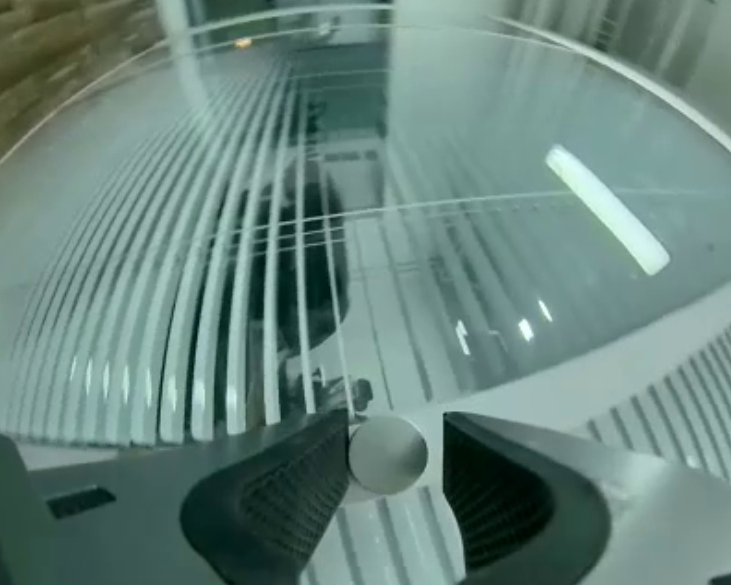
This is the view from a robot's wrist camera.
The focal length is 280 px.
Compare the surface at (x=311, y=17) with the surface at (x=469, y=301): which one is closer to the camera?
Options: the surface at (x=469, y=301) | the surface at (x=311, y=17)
the surface at (x=469, y=301)
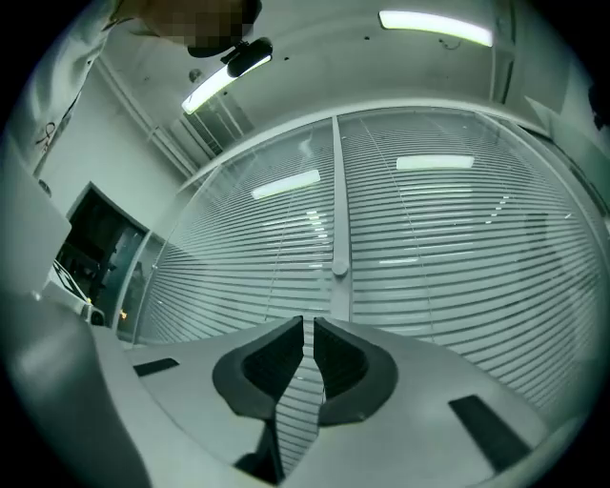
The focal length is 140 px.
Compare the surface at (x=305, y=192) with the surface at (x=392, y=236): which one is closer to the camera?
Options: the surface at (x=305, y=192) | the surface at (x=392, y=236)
the surface at (x=392, y=236)
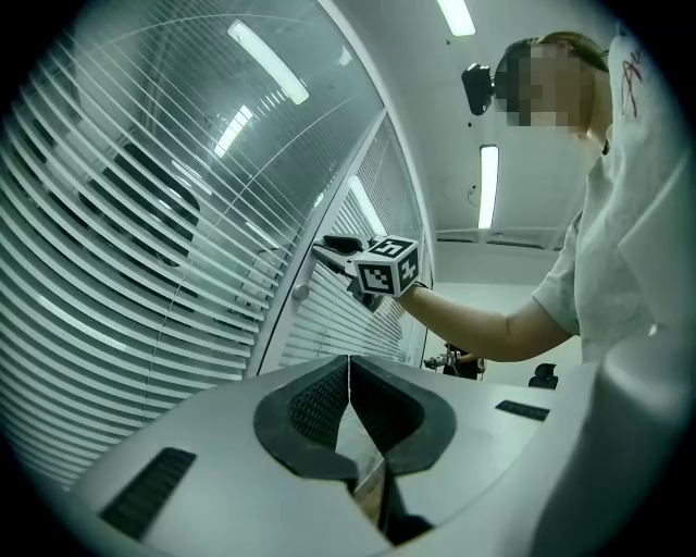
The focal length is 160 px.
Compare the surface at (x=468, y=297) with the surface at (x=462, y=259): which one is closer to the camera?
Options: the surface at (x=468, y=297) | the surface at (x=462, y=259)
the surface at (x=468, y=297)
